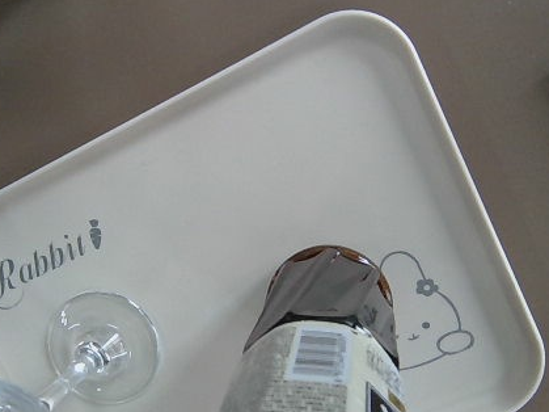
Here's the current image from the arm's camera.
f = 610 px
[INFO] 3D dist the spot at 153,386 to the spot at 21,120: 17.1 cm
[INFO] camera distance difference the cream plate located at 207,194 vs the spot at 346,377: 15.0 cm
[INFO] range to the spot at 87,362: 34.6 cm
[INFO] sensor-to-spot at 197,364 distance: 34.3 cm
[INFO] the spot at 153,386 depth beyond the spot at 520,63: 4.6 cm
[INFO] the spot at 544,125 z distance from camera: 30.4 cm
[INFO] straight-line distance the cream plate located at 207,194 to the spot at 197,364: 9.9 cm
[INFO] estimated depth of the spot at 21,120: 33.5 cm
